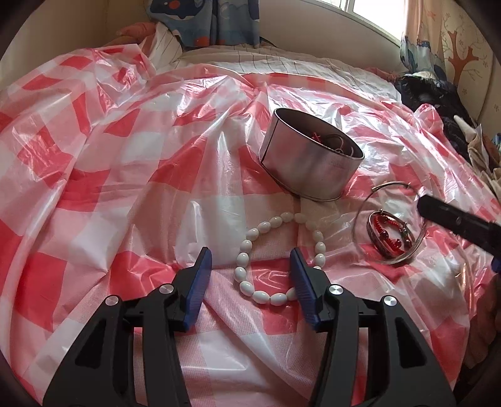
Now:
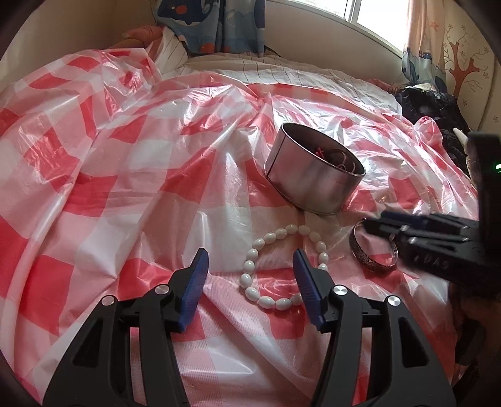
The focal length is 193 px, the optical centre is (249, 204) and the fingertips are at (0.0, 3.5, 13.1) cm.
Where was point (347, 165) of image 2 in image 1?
[344, 149]
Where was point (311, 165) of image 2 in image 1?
[307, 151]
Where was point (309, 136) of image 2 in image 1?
[305, 121]
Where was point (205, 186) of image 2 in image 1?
[196, 175]
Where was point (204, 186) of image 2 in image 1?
[195, 175]
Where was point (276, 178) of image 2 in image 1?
[271, 164]
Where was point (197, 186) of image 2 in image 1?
[188, 175]
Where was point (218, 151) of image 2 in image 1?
[209, 140]
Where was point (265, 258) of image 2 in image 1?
[259, 248]
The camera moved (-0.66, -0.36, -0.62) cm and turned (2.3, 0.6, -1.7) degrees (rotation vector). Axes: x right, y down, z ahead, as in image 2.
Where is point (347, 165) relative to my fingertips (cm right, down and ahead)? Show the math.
Same point in image 1: (344, 149)
Lens distortion: too large to triangulate
Depth by eye ≈ 19.3 cm
Right of the camera ≈ 10.9 cm
Down from the camera ≈ -4.3 cm
From the fingertips = (right, down, depth) − fingertips = (10.9, -4.3, 19.3) − (0.0, 3.5, 13.1) = (10.9, -7.8, 6.2) cm
Would the fingertips close on that exact spot? no
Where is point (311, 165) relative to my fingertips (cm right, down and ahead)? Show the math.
Same point in image 1: (307, 151)
Lens distortion: small
Corrected for the turn = (307, 151) rotated by (-2.3, -0.6, 1.7) degrees = (306, 161)
Disparity in x = 306 − 311 = -5 px, too small to triangulate
Depth by eye ≈ 14.7 cm
Right of the camera ≈ 4.9 cm
Down from the camera ≈ -3.1 cm
From the fingertips = (right, down, depth) − fingertips = (4.9, -3.1, 14.7) − (0.0, 3.5, 13.1) = (4.9, -6.6, 1.6) cm
Would the fingertips close on that exact spot? no
